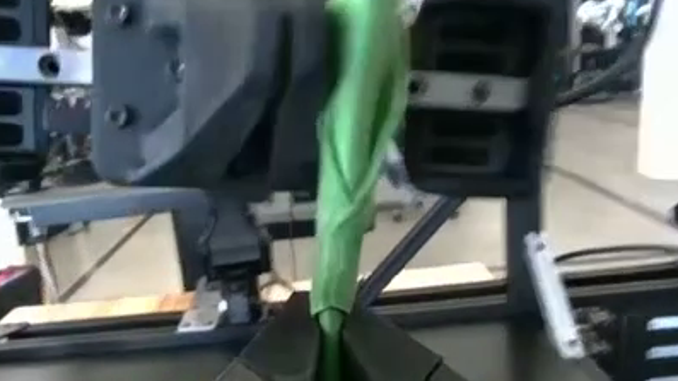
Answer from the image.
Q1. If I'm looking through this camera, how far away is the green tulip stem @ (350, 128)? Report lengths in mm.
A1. Close to 89 mm.

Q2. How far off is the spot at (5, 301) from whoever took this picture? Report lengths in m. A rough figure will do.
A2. Looks like 2.23 m.

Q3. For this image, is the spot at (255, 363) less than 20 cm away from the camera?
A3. yep

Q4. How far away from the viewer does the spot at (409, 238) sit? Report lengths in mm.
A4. It's about 699 mm away.

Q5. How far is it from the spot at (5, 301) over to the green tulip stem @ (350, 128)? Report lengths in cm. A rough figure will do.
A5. It's about 263 cm.

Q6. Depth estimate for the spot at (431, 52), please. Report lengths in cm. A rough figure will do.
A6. Its depth is about 17 cm.

